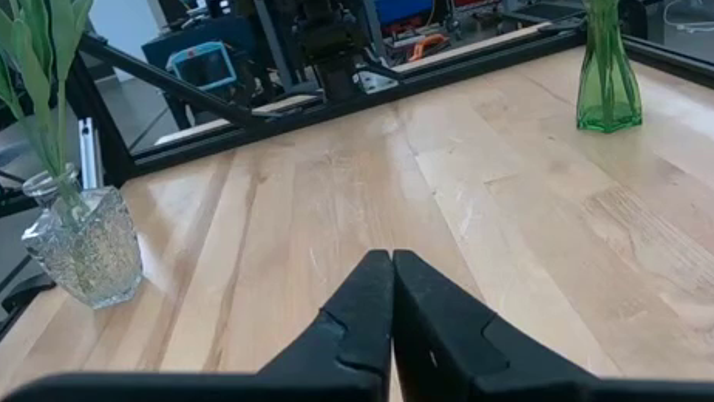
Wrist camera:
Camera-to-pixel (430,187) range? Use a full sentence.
The camera is separated from pixel (430,187) by 482 mm.
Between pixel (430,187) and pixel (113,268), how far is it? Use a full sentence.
The estimated distance from pixel (430,187) to pixel (113,268) is 297 mm.
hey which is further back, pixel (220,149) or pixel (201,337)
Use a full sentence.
Seen from the camera, of pixel (220,149) and pixel (201,337) the further one is pixel (220,149).
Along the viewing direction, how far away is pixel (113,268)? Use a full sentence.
The range from the camera to pixel (113,268) is 437 mm.
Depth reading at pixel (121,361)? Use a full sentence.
The z-distance from the camera to pixel (121,361) is 381 mm.
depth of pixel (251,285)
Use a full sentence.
Seen from the camera, pixel (251,285) lies at a depth of 422 mm.
